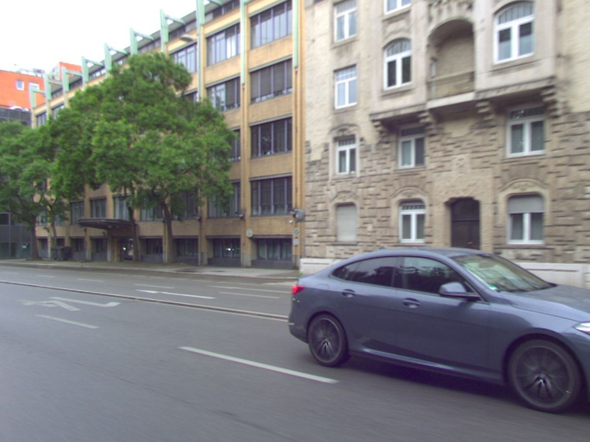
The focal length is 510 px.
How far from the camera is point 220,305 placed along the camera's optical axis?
42.5 feet

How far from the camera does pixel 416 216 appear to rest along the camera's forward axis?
22.7 meters

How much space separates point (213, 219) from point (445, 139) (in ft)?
84.0

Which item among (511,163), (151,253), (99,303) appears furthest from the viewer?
(151,253)

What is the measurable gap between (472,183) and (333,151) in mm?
8250

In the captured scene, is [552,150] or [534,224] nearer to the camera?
[552,150]

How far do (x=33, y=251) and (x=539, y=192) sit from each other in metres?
71.5

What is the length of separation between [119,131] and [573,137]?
24.7 m

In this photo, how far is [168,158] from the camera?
31.8 metres

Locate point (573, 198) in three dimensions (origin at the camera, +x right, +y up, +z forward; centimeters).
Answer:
(995, 78, 1726)

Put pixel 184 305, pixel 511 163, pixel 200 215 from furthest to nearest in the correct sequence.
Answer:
pixel 200 215
pixel 511 163
pixel 184 305

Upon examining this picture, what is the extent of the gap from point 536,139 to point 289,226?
1968 centimetres

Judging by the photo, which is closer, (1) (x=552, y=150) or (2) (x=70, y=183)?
(1) (x=552, y=150)

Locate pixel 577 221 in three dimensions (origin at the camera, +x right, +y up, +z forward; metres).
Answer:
(10.01, 0.01, 17.08)

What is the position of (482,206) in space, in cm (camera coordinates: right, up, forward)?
(904, 69, 2369)

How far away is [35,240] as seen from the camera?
6011cm

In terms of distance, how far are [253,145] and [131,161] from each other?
10350mm

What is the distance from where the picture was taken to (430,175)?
853 inches

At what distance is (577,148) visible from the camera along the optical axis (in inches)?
676

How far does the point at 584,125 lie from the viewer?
671 inches

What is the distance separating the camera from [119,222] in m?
49.7

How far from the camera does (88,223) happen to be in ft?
170
